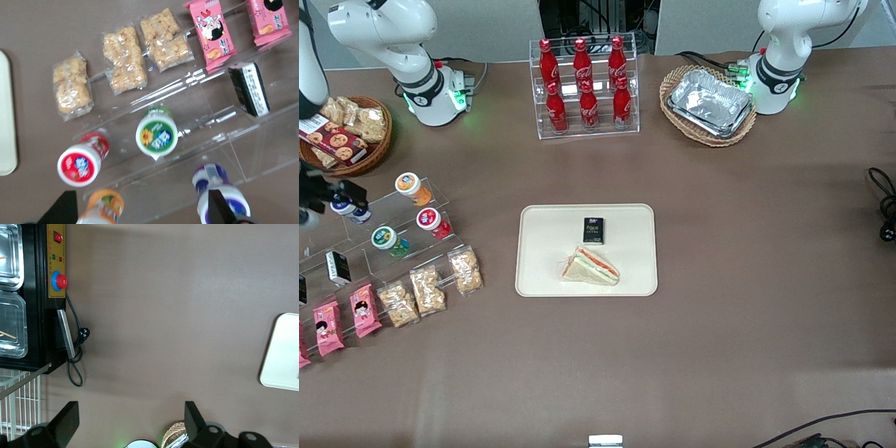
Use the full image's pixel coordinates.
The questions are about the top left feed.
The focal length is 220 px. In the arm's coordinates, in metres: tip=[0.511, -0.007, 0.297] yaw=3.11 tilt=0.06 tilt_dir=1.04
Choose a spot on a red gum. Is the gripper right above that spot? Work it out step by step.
Red gum: pixel (81, 163)
Spot straight below the gripper: (154, 137)
Error right in the image ~ -0.098 m
Error up in the image ~ -0.034 m
Image right, in the arm's axes = (cos(yaw), sin(yaw)) = (cos(3.11), sin(3.11)) = (-1.000, 0.032)
Image up, in the arm's axes = (-sin(yaw), cos(yaw)) = (-0.032, -1.000)
Move = error right * image right + error up * image up = -0.098 * (-1.000, 0.032) + (-0.034) * (-0.032, -1.000) = (0.099, 0.031) m
Target = tip + move = (0.511, -0.007) + (0.099, 0.031) = (0.610, 0.024) m
Length of the move = sqrt(0.099**2 + 0.031**2) = 0.104 m
Lined up (within 0.02 m)? 0.104 >= 0.02, so no
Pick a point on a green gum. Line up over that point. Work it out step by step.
Green gum: pixel (156, 133)
Spot straight below the gripper: (154, 137)
Error right in the image ~ 0.003 m
Error up in the image ~ 0.005 m
Image right, in the arm's axes = (cos(yaw), sin(yaw)) = (cos(3.11), sin(3.11)) = (-1.000, 0.032)
Image up, in the arm's axes = (-sin(yaw), cos(yaw)) = (-0.032, -1.000)
Move = error right * image right + error up * image up = 0.003 * (-1.000, 0.032) + 0.005 * (-0.032, -1.000) = (-0.003, -0.005) m
Target = tip + move = (0.511, -0.007) + (-0.003, -0.005) = (0.508, -0.012) m
Length of the move = sqrt((-0.003)**2 + (-0.005)**2) = 0.006 m
Lined up before the move (within 0.02 m)? 0.006 < 0.02, so yes
